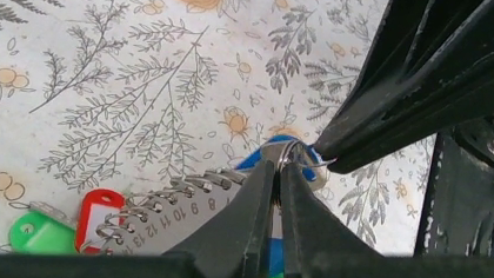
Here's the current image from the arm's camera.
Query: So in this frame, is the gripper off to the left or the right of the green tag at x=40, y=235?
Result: right
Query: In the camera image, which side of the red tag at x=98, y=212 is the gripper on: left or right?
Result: right
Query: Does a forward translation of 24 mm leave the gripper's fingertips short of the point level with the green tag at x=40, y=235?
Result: no
